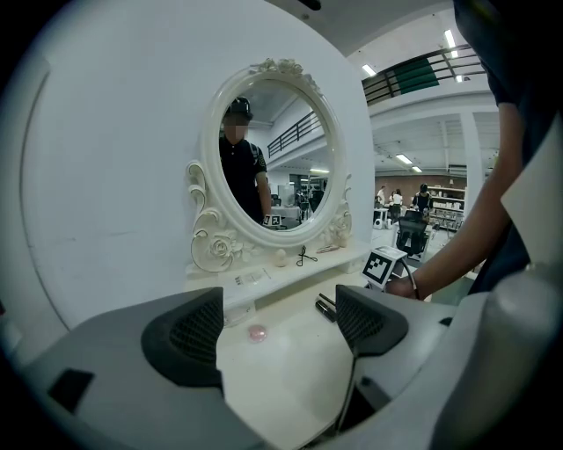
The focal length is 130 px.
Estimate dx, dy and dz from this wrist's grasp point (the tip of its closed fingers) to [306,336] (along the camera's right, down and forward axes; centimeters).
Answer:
(5.8, 22.8, 15.3)

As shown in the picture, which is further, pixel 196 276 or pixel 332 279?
pixel 332 279

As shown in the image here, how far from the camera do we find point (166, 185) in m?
0.289

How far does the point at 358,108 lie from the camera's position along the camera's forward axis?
0.609m

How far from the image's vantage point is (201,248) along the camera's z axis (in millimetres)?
339

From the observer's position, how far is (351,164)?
608mm

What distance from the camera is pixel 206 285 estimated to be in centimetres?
32.1

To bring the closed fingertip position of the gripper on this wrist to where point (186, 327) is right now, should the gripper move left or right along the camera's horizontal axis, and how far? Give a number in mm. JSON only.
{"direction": "left", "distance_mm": 52}

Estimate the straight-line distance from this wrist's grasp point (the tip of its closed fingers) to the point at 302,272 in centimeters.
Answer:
30.6

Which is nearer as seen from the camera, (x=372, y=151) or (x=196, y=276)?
(x=196, y=276)

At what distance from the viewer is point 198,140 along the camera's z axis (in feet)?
0.957

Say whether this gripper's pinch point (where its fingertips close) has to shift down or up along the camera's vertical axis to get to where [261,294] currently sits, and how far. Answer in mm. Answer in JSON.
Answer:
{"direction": "down", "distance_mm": 132}

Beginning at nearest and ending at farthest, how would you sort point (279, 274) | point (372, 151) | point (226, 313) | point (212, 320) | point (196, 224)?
point (212, 320), point (226, 313), point (196, 224), point (279, 274), point (372, 151)

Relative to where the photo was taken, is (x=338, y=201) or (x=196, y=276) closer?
(x=196, y=276)

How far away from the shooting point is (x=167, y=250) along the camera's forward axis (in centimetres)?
31.1

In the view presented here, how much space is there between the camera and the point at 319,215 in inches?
21.17

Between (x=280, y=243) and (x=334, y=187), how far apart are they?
34.4 centimetres

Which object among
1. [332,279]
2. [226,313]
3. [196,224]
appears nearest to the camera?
[226,313]

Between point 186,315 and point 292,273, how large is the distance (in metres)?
0.373

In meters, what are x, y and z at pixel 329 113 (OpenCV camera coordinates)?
(0.210, -0.457, 0.447)

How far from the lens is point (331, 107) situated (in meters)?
0.441

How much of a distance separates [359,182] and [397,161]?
191.22 inches

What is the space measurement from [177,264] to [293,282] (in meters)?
0.347

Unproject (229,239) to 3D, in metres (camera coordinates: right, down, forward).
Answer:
(-0.146, 0.051, 0.369)

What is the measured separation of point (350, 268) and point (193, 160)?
0.664 meters

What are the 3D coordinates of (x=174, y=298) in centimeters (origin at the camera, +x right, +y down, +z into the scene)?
(-5.5, 4.0, 5.3)

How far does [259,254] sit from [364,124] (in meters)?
0.992
